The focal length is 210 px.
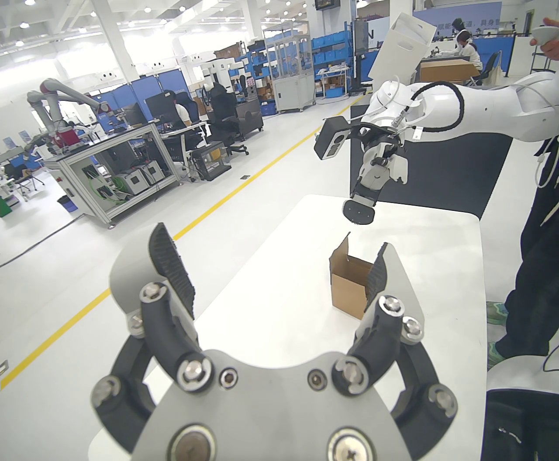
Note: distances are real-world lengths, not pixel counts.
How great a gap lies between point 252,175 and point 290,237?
2.351 m

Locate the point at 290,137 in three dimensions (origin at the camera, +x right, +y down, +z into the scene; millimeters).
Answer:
(335, -1821, 3946)

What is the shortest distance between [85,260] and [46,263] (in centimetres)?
66.8

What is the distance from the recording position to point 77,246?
2.424 m

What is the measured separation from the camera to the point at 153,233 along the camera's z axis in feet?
0.312

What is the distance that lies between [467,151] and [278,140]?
3392mm

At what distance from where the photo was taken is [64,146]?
2222mm

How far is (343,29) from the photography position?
17.244 ft

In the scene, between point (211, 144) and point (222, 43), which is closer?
point (211, 144)

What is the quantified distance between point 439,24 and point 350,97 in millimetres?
2461

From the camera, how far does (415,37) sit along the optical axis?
927mm

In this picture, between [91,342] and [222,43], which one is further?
[222,43]

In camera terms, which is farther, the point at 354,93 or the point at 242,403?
the point at 354,93

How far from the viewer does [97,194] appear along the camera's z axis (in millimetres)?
2426

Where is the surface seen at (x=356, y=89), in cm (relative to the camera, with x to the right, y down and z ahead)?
(240.4, -413.8, 582.3)

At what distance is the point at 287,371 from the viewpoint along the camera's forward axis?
6.1 centimetres

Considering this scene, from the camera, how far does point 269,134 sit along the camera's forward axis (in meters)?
4.453

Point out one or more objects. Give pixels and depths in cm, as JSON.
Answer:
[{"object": "carton", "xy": [350, 285], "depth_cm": 41.1}]
